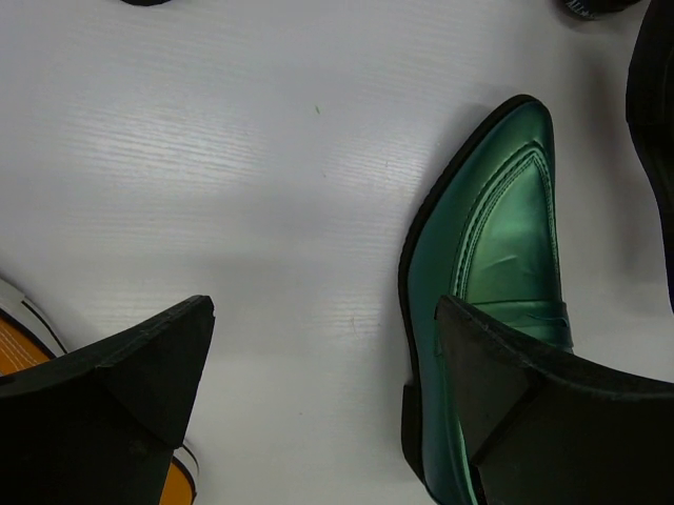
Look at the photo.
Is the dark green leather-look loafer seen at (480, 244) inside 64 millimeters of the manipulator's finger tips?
No.
